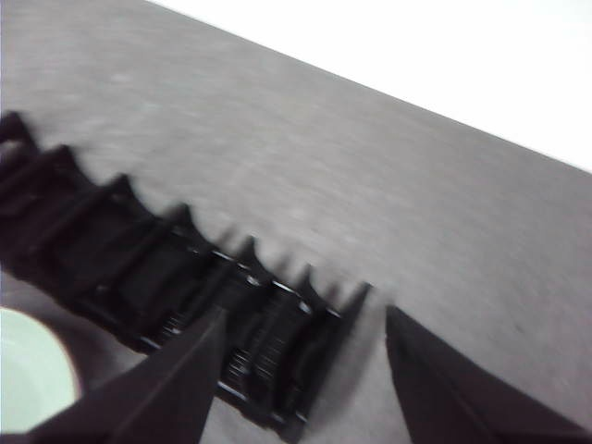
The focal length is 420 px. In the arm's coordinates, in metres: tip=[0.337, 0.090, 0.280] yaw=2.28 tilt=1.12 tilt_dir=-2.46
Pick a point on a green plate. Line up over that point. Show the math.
Green plate: at (32, 371)
Where the gripper would land: below the image
Gap right in the image ≈ -0.207 m
Gap up in the image ≈ 0.079 m
Image right, in the arm's axes = (cos(yaw), sin(yaw)) = (cos(2.28), sin(2.28)) = (-0.651, 0.759)
Image up, in the arm's axes = (-sin(yaw), cos(yaw)) = (-0.759, -0.651)
Move = gap right × image right + gap up × image up = -0.207 × (-0.651, 0.759) + 0.079 × (-0.759, -0.651) = (0.075, -0.209) m
New position = tip + move = (0.337, 0.090) + (0.075, -0.209) = (0.412, -0.119) m
Distance to move = √(0.075² + (-0.209)²) = 0.222 m
Lined up already (within 0.02 m)? 0.222 ≥ 0.02, so no
